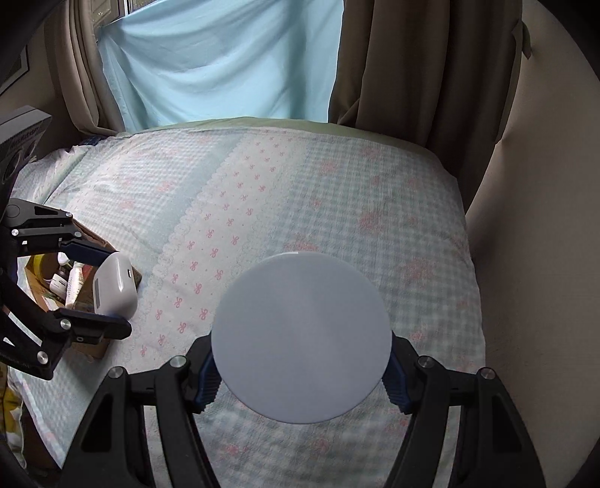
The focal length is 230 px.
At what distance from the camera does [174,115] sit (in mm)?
841

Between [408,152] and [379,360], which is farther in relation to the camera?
[408,152]

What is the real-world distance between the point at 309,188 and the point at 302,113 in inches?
22.20

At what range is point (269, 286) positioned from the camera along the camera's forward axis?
89 millimetres

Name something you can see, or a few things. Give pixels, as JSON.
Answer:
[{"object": "cardboard box", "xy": [90, 235]}]

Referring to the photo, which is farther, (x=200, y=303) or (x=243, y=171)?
(x=243, y=171)

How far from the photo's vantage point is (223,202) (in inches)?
15.50

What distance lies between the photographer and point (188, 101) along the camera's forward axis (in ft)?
2.509

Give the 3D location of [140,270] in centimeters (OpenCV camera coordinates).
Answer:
(-27.2, 2.4, 32.4)

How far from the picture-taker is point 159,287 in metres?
0.305

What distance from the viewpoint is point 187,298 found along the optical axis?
0.966 feet

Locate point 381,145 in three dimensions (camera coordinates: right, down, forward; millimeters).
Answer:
(192, -260, 471)

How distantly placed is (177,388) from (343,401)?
0.190 ft

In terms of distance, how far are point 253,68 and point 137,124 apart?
85.9 centimetres

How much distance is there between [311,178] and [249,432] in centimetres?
41.5

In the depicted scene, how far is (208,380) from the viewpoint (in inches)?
2.92

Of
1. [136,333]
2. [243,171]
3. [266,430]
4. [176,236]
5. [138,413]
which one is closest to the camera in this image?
[138,413]

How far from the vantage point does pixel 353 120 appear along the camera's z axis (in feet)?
1.854
